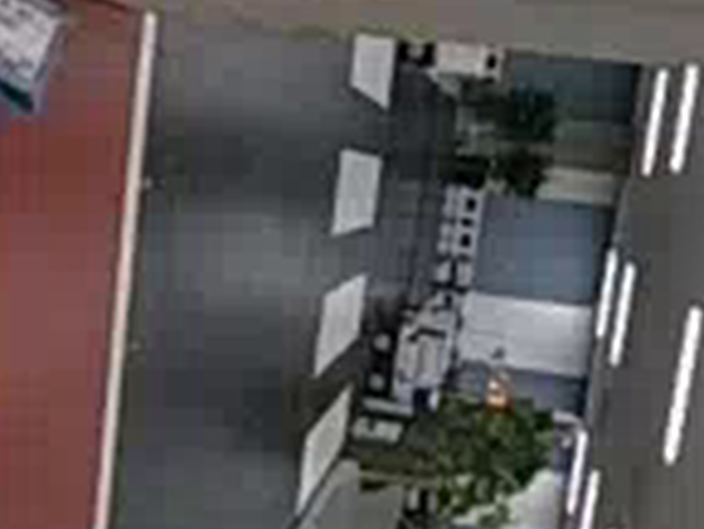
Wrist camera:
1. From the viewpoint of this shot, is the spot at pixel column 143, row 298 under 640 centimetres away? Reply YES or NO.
YES
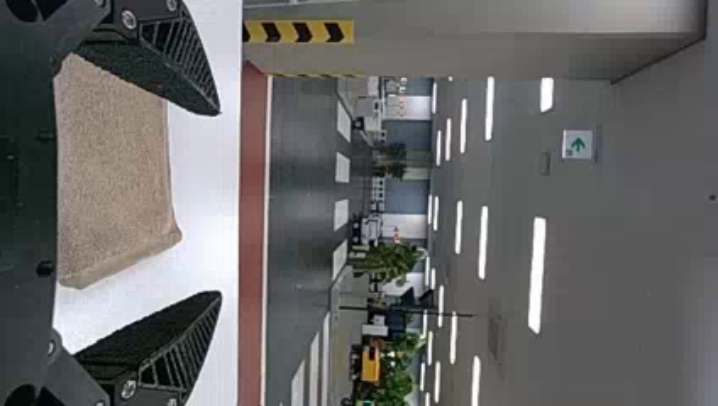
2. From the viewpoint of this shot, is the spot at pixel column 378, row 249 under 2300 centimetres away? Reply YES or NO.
YES
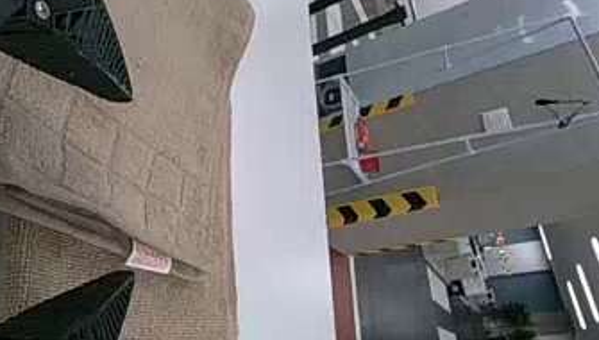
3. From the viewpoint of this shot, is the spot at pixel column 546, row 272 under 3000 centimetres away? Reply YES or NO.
YES
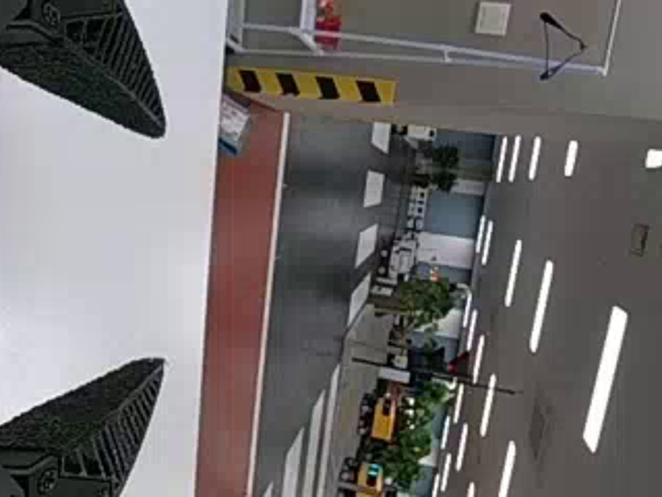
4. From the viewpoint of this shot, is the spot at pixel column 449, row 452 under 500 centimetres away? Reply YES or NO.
NO
